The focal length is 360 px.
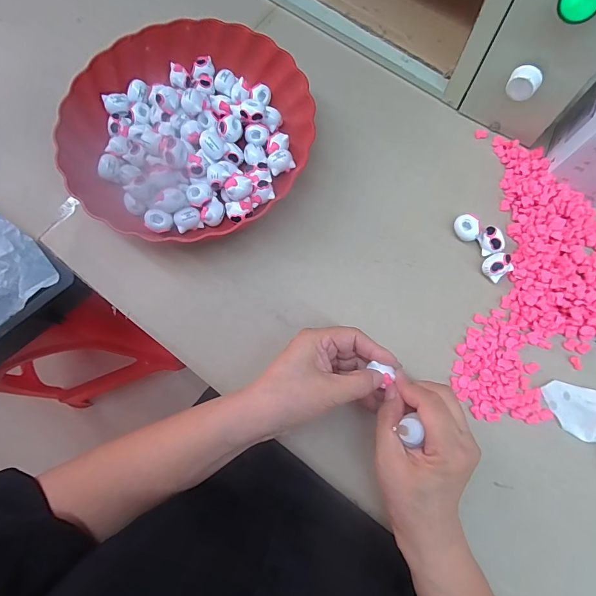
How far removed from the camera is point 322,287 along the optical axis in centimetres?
34.9

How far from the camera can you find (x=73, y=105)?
361 mm

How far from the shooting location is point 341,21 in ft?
1.361

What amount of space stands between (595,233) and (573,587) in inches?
12.19

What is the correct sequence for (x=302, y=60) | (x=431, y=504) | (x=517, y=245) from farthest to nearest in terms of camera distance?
(x=302, y=60)
(x=517, y=245)
(x=431, y=504)

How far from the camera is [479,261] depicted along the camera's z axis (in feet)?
1.136

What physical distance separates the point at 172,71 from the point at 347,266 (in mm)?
285

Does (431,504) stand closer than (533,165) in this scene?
Yes

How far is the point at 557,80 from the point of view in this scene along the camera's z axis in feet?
0.991

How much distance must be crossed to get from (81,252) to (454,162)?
15.57 inches

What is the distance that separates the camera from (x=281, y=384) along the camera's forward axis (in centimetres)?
26.1

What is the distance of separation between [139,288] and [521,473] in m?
0.380

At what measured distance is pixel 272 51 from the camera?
1.212 feet

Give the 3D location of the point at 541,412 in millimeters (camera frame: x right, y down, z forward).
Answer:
(213, 100, 308)

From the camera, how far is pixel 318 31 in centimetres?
41.7

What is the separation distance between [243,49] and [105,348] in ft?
2.299

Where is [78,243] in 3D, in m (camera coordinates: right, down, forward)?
(-0.217, -0.054, 0.359)

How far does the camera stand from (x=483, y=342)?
324mm

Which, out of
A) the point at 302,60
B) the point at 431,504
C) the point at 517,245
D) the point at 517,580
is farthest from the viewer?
the point at 302,60

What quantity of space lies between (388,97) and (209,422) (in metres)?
0.375

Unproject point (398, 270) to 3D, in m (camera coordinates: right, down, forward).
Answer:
(0.100, -0.027, 0.352)

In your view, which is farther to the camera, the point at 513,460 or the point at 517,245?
the point at 517,245

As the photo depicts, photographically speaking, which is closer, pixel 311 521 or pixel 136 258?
pixel 311 521
